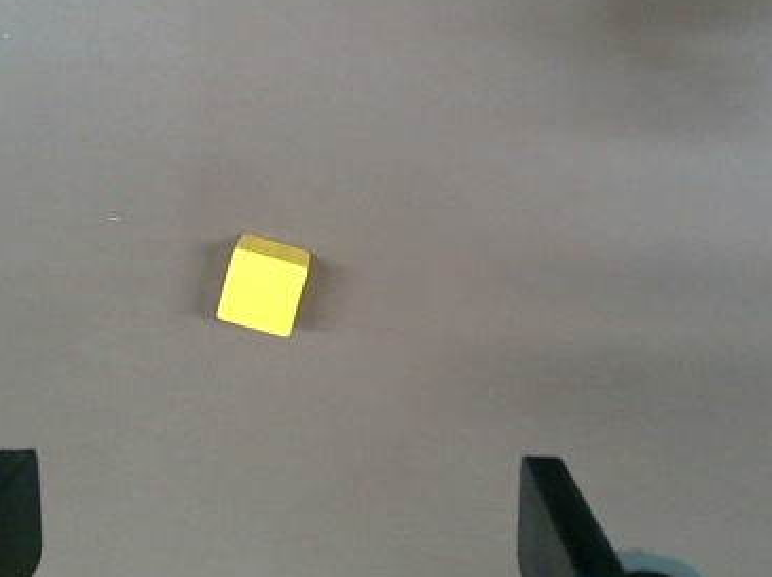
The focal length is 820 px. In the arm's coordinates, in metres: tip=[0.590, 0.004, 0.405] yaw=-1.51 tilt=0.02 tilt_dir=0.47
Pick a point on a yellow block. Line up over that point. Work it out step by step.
Yellow block: at (267, 271)
Where the gripper would land: (324, 206)
Gap right in the picture ≈ -0.037 m
Gap up in the picture ≈ -0.036 m
Picture right, in the arm's axes = (cos(yaw), sin(yaw)) = (cos(-1.51), sin(-1.51)) = (0.061, -0.998)
Picture up, in the arm's axes = (-sin(yaw), cos(yaw)) = (0.998, 0.061)
Move = gap right × picture right + gap up × picture up = -0.037 × (0.061, -0.998) + (-0.036) × (0.998, 0.061) = (-0.038, 0.035) m
Goal = tip + move = (0.590, 0.004) + (-0.038, 0.035) = (0.552, 0.039) m
Length of the move = √((-0.038)² + 0.035²) = 0.052 m
Lined up before moving (within 0.02 m)? 0.052 ≥ 0.02, so no
